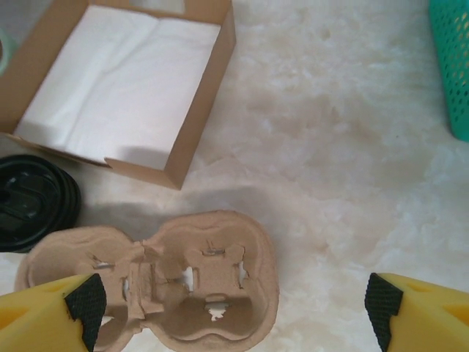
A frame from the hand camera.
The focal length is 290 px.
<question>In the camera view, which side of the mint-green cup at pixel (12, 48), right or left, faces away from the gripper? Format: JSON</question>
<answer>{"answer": "left"}</answer>
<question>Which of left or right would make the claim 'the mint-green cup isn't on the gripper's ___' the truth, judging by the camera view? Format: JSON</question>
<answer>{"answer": "right"}</answer>
